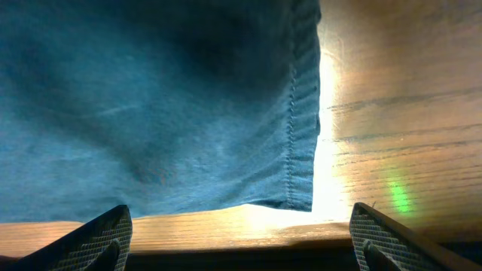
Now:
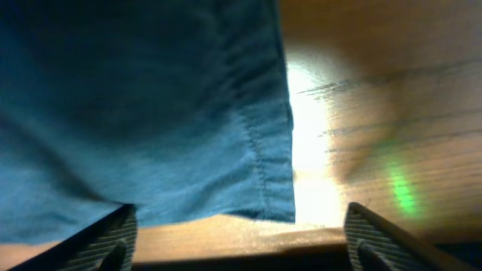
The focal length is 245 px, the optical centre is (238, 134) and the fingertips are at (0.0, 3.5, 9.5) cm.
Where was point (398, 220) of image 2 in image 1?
[396, 218]
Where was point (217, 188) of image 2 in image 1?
[251, 181]
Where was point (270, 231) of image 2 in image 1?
[285, 224]
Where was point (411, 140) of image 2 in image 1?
[407, 147]
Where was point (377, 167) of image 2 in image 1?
[379, 168]
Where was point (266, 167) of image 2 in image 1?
[294, 164]
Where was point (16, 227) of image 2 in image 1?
[77, 207]
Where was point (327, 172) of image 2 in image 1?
[340, 170]
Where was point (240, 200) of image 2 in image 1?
[268, 191]
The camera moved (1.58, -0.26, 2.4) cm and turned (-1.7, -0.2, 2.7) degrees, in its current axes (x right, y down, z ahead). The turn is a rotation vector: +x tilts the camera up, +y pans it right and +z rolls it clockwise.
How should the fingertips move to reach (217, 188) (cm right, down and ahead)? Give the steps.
Match in image 1: (251, 181)
Lens distortion: small
With the camera's turn undone = (251, 181) rotated by (1.7, 0.2, -2.7) degrees = (254, 173)
Disparity in x = 254 - 217 = 37 px
Pixels from centre = 254 - 238 = 16 px
Depth = (focal length · move right - pixels from centre · move ahead) / disparity = (245 · 1.58 - 16 · 2.4) / 37 = (387.1 - 38.4) / 37 = 348.7 / 37 = 9.4 cm
Right of the camera = (x - centre x) · depth / focal length = (217 - 238) · 9.4 / 245 = -0.8 cm
Down from the camera = (y - centre y) · depth / focal length = (188 - 134) · 9.4 / 245 = 2.1 cm
From the fingertips = (right, down, depth) - fingertips = (-0.8, 2.1, 9.4) - (0.0, 3.5, 9.5) = (-0.8, -1.4, -0.1) cm
Would the fingertips close on that exact spot? maybe
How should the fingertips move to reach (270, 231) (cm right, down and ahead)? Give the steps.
Match in image 1: (285, 224)
Lens distortion: small
With the camera's turn undone = (285, 224) rotated by (1.7, 0.2, -2.7) degrees = (289, 214)
Disparity in x = 289 - 270 = 19 px
Pixels from centre = 289 - 238 = 51 px
Depth = (focal length · move right - pixels from centre · move ahead) / disparity = (245 · 1.58 - 51 · 2.4) / 19 = (387.1 - 122.4) / 19 = 264.7 / 19 = 13.9 cm
Right of the camera = (x - centre x) · depth / focal length = (270 - 238) · 13.9 / 245 = 1.8 cm
Down from the camera = (y - centre y) · depth / focal length = (231 - 134) · 13.9 / 245 = 5.5 cm
From the fingertips = (right, down, depth) - fingertips = (1.8, 5.5, 13.9) - (0.0, 3.5, 9.5) = (1.8, 2.0, 4.4) cm
Would the fingertips close on that exact spot? no
